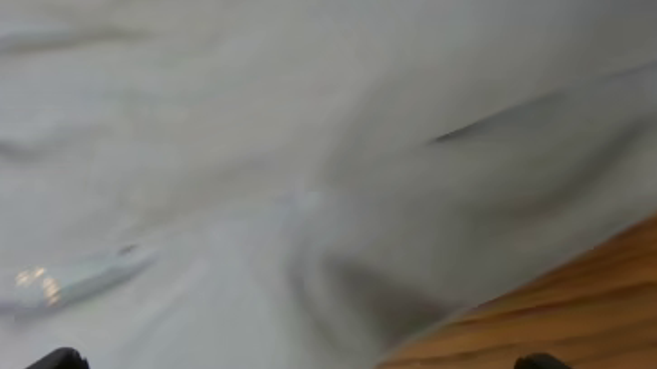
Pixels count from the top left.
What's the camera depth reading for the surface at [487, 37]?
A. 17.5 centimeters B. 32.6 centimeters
A. 17.5 centimeters
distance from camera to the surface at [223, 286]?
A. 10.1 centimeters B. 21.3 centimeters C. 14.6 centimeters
B. 21.3 centimeters
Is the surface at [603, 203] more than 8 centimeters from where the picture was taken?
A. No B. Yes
B. Yes
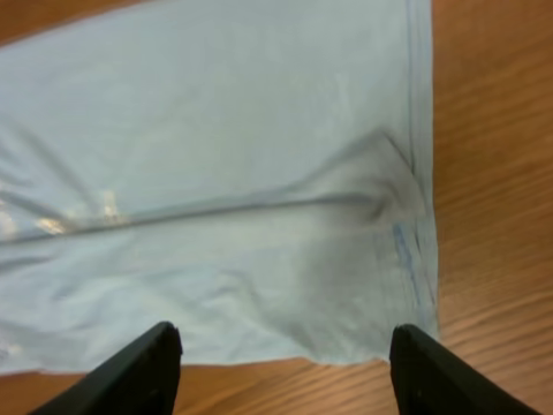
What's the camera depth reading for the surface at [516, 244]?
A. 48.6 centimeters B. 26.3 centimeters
B. 26.3 centimeters
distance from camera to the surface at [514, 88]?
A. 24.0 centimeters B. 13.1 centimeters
A. 24.0 centimeters
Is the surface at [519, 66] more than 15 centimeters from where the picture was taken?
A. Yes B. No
A. Yes
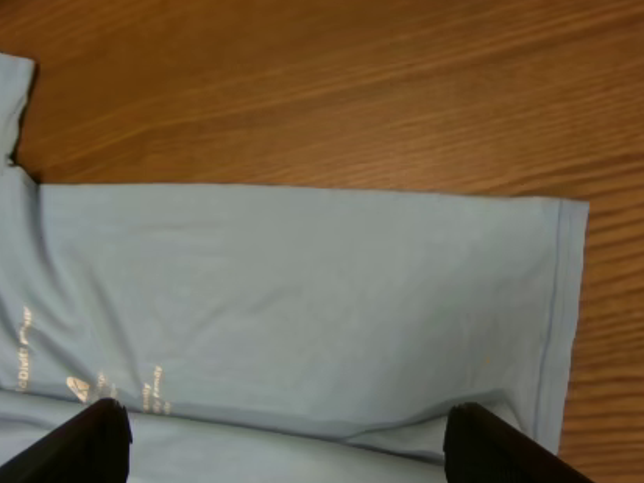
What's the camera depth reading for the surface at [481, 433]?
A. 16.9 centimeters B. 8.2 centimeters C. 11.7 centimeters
B. 8.2 centimeters
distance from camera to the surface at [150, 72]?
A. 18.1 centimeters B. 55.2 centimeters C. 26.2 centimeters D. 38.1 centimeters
D. 38.1 centimeters
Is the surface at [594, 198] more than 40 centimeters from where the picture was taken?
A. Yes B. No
B. No
